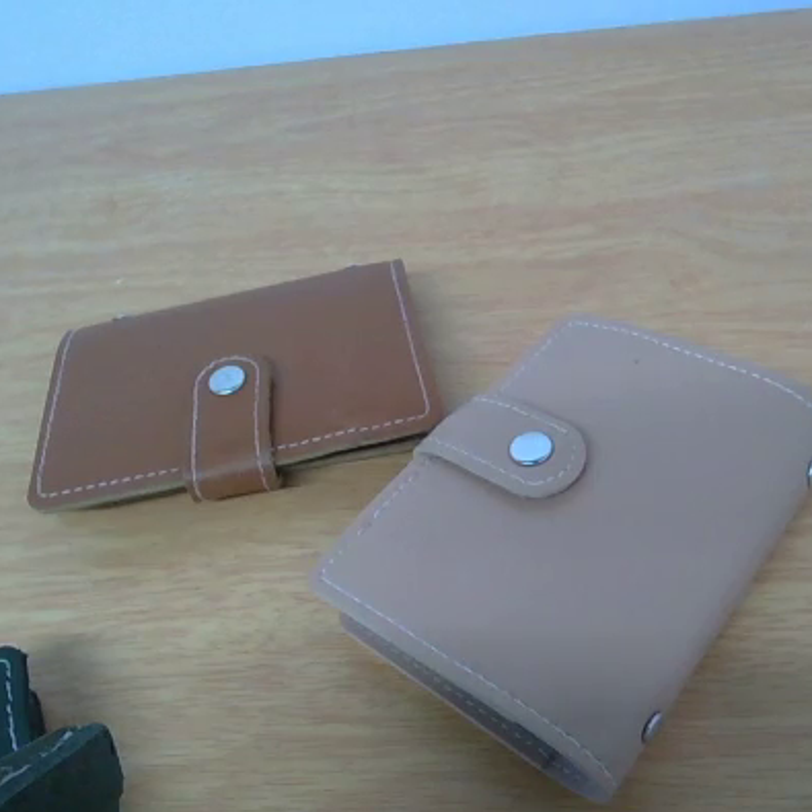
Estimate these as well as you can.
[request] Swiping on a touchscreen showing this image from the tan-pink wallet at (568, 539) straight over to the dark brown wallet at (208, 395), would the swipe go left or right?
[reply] left
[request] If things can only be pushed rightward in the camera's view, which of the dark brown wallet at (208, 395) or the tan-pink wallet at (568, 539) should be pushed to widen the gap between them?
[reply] the tan-pink wallet
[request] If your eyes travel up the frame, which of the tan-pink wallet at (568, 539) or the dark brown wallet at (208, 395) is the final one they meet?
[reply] the dark brown wallet
